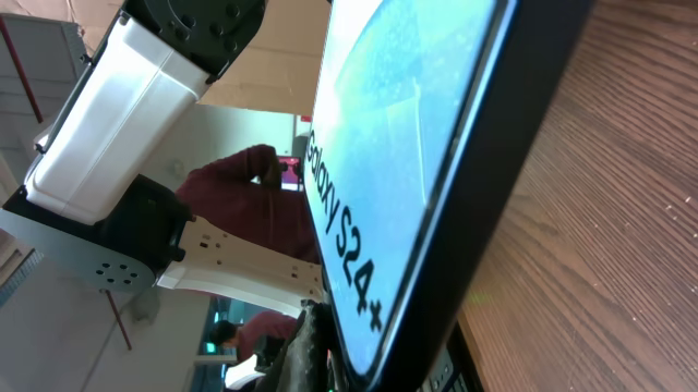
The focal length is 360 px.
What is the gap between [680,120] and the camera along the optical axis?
0.661 feet

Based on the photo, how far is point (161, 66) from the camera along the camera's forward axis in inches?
7.86

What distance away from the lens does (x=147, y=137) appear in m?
0.234

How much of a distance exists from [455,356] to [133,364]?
371.6cm

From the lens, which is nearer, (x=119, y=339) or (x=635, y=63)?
(x=635, y=63)

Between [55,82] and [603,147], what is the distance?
365.9 centimetres

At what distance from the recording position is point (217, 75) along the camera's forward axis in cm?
20.2

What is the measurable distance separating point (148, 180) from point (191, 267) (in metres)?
0.096

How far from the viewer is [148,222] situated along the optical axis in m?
0.317

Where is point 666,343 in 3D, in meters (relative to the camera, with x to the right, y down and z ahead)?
(0.184, 0.085, 0.201)

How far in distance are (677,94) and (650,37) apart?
0.148 feet

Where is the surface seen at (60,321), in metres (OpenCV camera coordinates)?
(-2.249, 1.006, 2.765)

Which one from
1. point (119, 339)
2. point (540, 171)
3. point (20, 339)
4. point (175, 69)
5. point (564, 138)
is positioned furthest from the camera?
point (119, 339)

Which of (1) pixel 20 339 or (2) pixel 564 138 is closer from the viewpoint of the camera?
(2) pixel 564 138

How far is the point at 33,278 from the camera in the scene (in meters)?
2.572

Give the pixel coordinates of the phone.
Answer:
[393,163]

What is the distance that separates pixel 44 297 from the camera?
2657 mm

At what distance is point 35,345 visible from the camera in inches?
100.78
